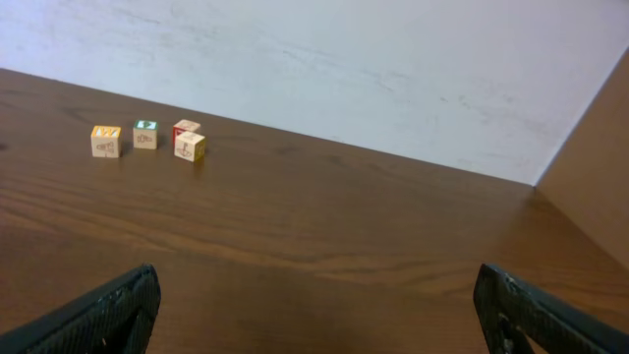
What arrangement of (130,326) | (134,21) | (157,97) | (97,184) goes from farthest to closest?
1. (157,97)
2. (134,21)
3. (97,184)
4. (130,326)

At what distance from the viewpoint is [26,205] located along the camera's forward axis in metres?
0.313

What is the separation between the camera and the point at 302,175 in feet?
1.609

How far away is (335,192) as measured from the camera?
0.471 meters

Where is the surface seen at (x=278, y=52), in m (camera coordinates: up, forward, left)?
(0.209, 0.543, 0.056)

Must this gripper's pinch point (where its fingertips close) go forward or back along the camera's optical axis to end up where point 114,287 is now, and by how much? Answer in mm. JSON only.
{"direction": "back", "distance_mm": 19}

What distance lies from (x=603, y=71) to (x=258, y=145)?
630 mm

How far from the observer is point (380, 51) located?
546mm

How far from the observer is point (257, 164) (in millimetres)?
485

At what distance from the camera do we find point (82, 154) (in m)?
0.402

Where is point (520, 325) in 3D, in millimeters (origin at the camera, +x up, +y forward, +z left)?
(-36, 76, -50)

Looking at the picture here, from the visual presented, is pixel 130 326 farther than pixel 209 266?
No

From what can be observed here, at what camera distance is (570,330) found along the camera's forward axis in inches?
2.41

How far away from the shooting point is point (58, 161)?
14.97 inches

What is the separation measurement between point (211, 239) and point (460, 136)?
514 millimetres

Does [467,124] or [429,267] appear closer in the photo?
[429,267]

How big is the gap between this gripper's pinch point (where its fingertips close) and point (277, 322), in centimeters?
20.2

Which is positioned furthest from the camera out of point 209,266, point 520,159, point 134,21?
point 520,159

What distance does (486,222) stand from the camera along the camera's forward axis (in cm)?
50.2

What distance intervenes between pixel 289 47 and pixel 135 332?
523mm

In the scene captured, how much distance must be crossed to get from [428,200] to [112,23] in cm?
58.8

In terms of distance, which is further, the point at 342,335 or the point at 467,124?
the point at 467,124

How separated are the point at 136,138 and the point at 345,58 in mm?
355

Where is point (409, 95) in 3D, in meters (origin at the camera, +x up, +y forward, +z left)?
(0.146, 0.585, -0.180)

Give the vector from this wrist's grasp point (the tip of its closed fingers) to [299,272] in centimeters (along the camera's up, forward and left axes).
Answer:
(-6.4, 23.0, 1.2)

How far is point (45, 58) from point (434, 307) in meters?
0.697

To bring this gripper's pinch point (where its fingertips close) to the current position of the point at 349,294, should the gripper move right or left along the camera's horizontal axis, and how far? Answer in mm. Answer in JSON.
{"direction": "right", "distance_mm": 38}
